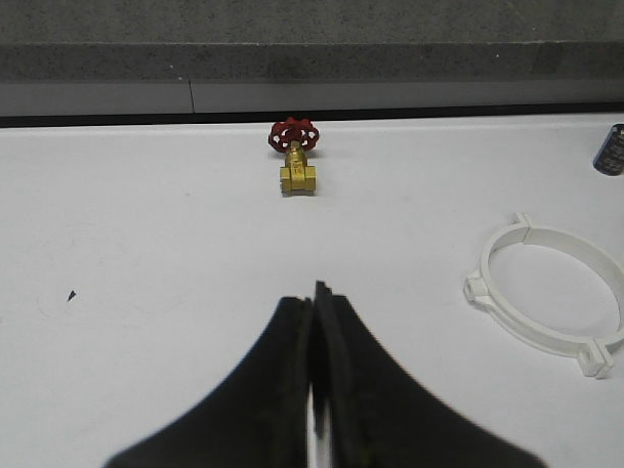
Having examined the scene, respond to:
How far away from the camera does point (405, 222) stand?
1.530 ft

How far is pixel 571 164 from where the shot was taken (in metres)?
0.53

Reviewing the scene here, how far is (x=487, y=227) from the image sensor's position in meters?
0.46

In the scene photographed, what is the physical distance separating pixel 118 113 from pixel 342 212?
285mm

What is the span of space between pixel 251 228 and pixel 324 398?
0.37 meters

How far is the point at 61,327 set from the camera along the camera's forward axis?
1.248 feet

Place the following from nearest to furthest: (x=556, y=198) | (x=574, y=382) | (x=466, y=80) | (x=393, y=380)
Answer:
(x=393, y=380) < (x=574, y=382) < (x=556, y=198) < (x=466, y=80)

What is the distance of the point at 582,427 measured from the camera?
0.34 metres

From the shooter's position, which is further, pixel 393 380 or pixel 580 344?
pixel 580 344

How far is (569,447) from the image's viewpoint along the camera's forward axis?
0.33 metres

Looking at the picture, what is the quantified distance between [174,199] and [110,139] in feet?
0.41

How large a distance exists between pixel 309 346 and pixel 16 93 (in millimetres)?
552

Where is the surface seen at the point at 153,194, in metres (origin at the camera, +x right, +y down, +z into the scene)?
(-0.152, -0.038, 0.482)

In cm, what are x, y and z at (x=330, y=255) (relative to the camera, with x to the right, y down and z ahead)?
(1.6, 1.9, 43.7)

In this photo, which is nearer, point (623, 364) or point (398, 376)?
point (398, 376)

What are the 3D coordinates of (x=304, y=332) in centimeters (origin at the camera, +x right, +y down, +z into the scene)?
(-0.1, 2.0, 10.6)

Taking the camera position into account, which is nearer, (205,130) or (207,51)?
(207,51)

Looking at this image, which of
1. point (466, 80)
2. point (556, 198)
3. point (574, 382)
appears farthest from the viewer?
point (466, 80)

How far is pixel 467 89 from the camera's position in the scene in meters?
0.57

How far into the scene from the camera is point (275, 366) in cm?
8.9

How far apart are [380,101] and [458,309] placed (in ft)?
0.90

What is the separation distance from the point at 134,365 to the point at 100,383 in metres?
0.02

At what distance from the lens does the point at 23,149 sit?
0.52 metres
